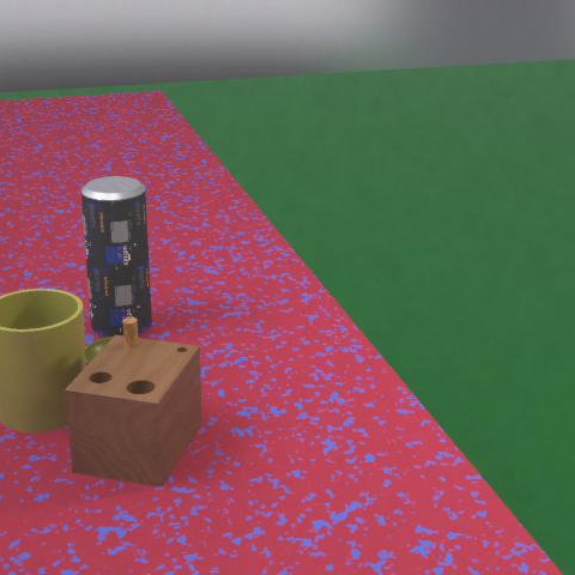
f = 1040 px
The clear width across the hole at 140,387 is 1.9 cm.
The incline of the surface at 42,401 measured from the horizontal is 87°.
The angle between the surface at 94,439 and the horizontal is 90°.
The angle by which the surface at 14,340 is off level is 89°.
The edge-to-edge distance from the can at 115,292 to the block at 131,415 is 11.7 cm.
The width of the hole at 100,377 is 1.6 cm.
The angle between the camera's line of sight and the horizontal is 24°.
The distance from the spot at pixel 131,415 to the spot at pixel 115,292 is 21.3 cm.
